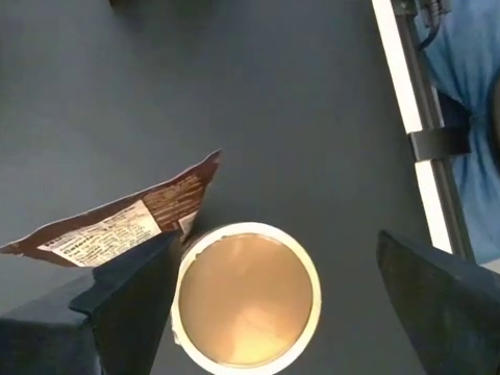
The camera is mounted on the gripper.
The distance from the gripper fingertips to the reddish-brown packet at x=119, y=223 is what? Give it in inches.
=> 2.6 inches
